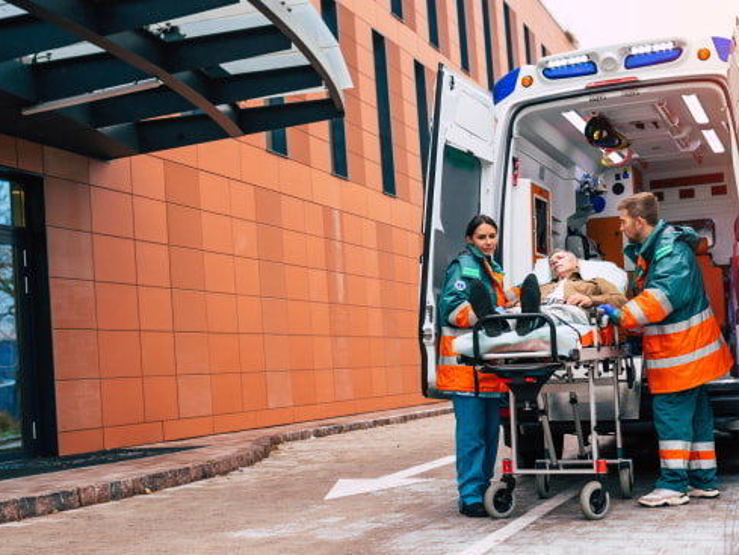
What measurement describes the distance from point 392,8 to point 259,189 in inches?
311

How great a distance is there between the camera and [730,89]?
24.7 feet

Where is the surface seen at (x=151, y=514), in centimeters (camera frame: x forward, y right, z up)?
(807, -160, -174)

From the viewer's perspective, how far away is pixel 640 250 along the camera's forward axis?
7048 millimetres

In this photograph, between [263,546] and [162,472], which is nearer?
[263,546]

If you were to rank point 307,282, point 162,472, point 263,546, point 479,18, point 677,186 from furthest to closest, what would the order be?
point 479,18 → point 307,282 → point 677,186 → point 162,472 → point 263,546

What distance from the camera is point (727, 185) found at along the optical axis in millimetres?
11683

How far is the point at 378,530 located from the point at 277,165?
37.3 ft

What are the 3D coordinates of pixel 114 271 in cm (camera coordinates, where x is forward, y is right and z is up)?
(1334, -310, 7)

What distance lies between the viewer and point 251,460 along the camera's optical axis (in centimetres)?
1172

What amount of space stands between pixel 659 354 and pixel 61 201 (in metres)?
7.92

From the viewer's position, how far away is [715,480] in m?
7.72

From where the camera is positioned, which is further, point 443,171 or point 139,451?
point 139,451

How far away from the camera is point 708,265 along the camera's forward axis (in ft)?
34.9

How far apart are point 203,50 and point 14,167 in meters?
2.74

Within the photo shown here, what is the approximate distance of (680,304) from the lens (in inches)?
264

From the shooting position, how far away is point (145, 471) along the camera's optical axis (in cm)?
985

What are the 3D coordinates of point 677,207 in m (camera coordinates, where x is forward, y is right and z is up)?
(11.83, 3.28, 0.74)

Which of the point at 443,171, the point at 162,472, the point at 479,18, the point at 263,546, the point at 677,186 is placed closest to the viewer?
the point at 263,546

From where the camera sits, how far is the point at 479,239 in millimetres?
6937

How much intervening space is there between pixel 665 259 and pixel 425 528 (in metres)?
2.19

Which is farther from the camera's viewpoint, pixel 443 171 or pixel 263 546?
pixel 443 171

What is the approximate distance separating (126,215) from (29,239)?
1579mm
